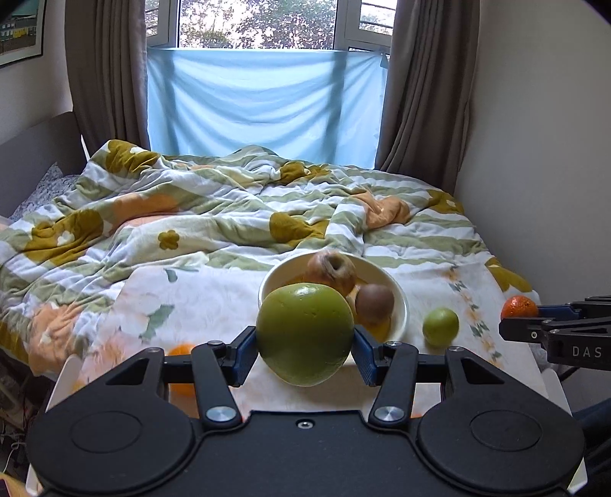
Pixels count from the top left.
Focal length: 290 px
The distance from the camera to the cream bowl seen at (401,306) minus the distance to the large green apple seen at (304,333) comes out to 0.240 m.
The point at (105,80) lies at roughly 0.899 m from the camera.
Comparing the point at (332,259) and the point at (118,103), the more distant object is the point at (118,103).
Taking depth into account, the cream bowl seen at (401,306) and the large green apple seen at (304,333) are 0.272 m apart.
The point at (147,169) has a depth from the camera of 0.860 m.
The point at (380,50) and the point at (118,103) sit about 1.346 m from each other.
